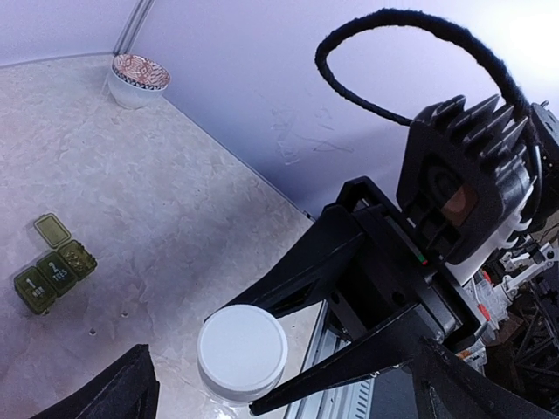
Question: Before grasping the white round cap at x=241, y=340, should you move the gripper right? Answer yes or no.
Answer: No

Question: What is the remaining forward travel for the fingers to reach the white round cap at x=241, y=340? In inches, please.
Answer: 0.3 in.

